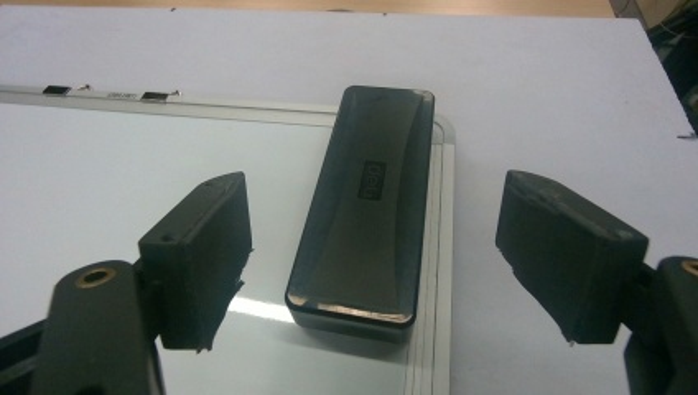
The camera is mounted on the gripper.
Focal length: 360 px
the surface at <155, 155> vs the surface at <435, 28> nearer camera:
the surface at <155, 155>
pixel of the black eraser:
<367, 204>
